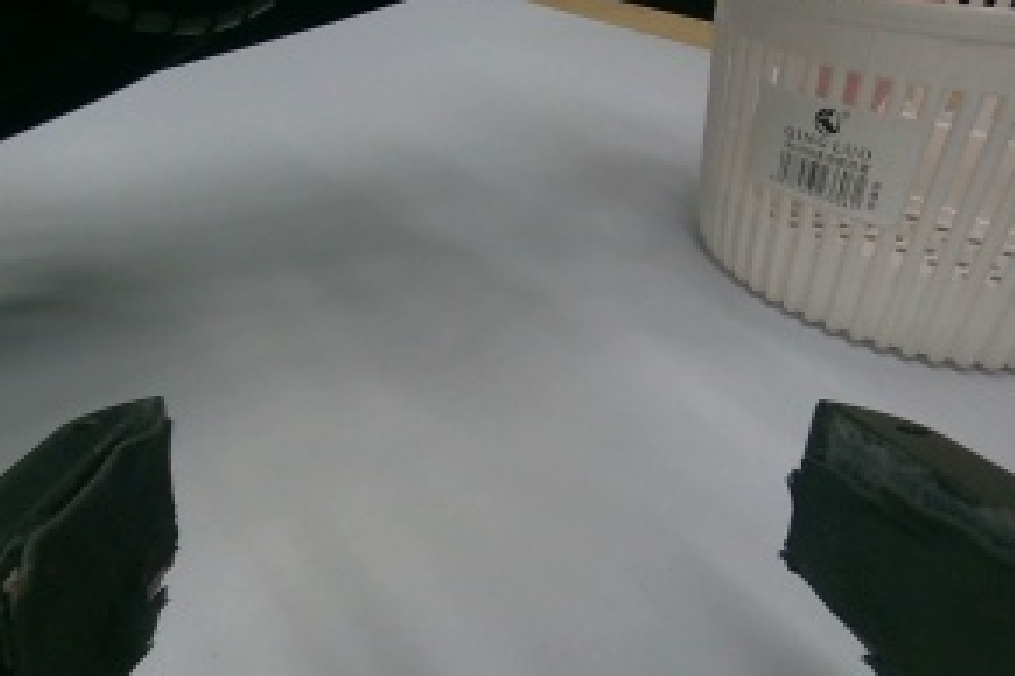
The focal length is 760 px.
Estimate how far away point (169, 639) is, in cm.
18.7
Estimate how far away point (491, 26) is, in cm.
54.0
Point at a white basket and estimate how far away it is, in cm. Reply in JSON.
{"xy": [922, 180], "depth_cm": 19.7}
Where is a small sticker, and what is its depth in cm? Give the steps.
Position in the image: (834, 152)
Opposite edges: (754, 137), (910, 176)
Size in the image = √((910 - 754)² + (176 - 137)²) = 161 px
Real size ≈ 4.7 cm
Depth = focal length · real size / size in the image = 760 · 4.7 / 161 = 22.2 cm
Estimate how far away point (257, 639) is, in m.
0.184
